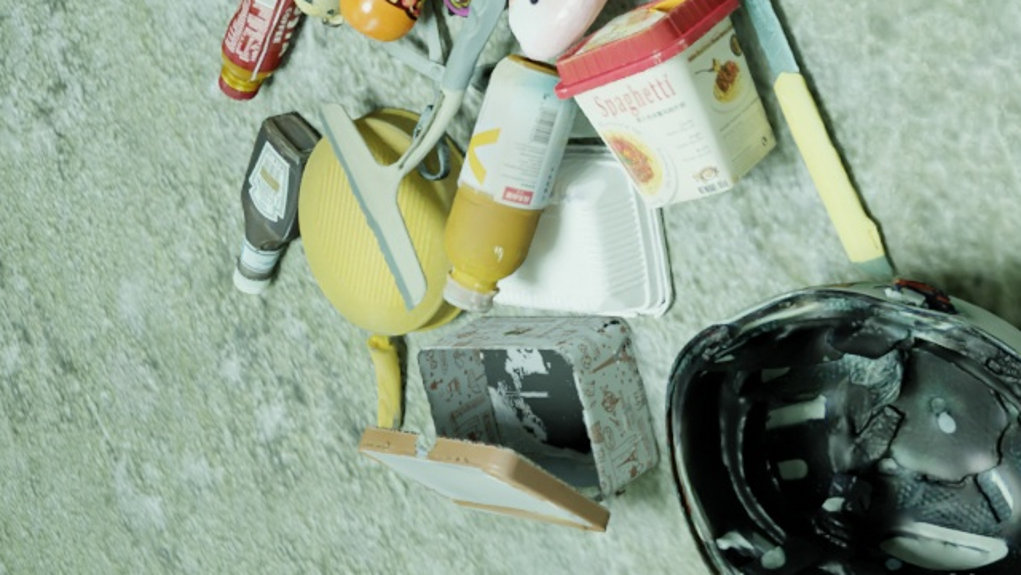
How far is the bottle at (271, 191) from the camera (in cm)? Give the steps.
Endpoints: (293, 112), (250, 293)
Physical span: about 17.7 cm
Span in the image = sqrt((293 - 250)^2 + (293 - 112)^2) = 186 px
Focal length: about 1460 px
Depth = focal length * physical span / span in the image = 1460 * 17.7 / 186 = 138.9 cm
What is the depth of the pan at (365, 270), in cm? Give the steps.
Endpoints: (390, 108), (385, 429)
Physical span: about 28.7 cm
Span in the image = sqrt((390 - 385)^2 + (429 - 108)^2) = 321 px
Depth = focal length * physical span / span in the image = 1460 * 28.7 / 321 = 130.5 cm
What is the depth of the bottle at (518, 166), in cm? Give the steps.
Endpoints: (544, 63), (467, 311)
Physical span: about 19.1 cm
Span in the image = sqrt((544 - 467)^2 + (311 - 63)^2) = 260 px
Depth = focal length * physical span / span in the image = 1460 * 19.1 / 260 = 107.3 cm
